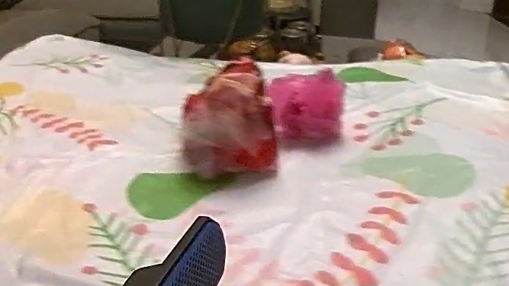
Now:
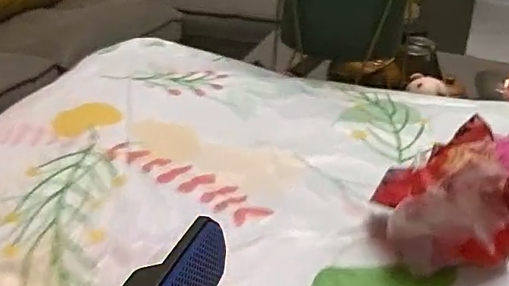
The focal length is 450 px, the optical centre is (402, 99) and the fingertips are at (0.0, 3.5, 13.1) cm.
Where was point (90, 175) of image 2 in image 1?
out of view
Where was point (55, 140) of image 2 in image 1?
out of view
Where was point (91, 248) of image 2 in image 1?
out of view
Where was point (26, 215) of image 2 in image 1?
out of view
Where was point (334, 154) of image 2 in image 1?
[174, 106]
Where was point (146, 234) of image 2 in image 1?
[28, 156]
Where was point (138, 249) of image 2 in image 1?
[21, 165]
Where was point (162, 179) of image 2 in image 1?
[45, 125]
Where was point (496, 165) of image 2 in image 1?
[250, 89]
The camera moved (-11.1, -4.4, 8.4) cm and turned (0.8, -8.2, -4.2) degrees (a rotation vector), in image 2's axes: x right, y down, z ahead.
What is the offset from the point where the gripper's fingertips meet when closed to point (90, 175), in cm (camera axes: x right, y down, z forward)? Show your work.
Same point in image 1: out of view, so can't triangulate
Depth ≈ 22.6 cm
Right of the camera ≈ -19.3 cm
Down from the camera ≈ 4.7 cm
Offset = (right, down, depth) − fingertips = (-19.3, 4.7, 22.6) − (0.0, 3.5, 13.1) = (-19.3, 1.2, 9.5) cm
Between the fingers? no
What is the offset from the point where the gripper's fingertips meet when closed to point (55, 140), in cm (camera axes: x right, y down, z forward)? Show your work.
Same point in image 1: out of view, so can't triangulate
Depth ≈ 24.5 cm
Right of the camera ≈ -24.3 cm
Down from the camera ≈ 2.8 cm
Offset = (right, down, depth) − fingertips = (-24.3, 2.8, 24.5) − (0.0, 3.5, 13.1) = (-24.3, -0.7, 11.4) cm
Between the fingers? no
